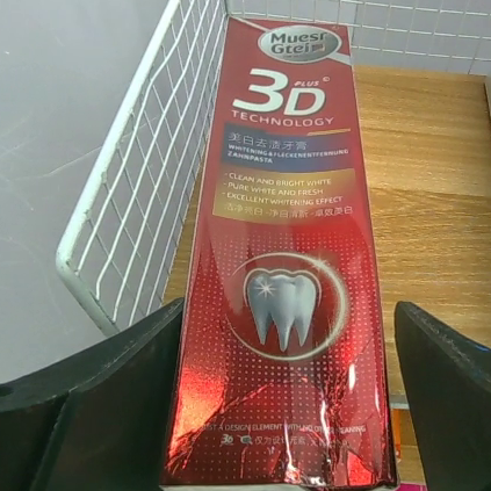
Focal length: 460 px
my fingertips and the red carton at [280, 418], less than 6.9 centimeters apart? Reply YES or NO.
YES.
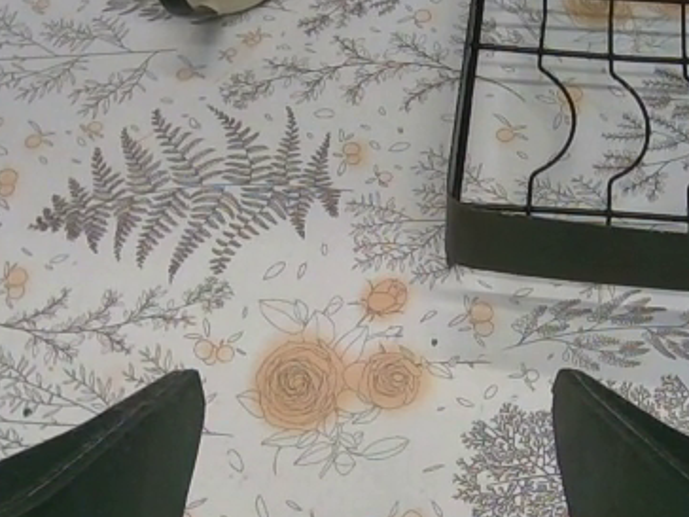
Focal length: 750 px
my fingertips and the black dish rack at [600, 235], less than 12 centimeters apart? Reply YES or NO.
NO.
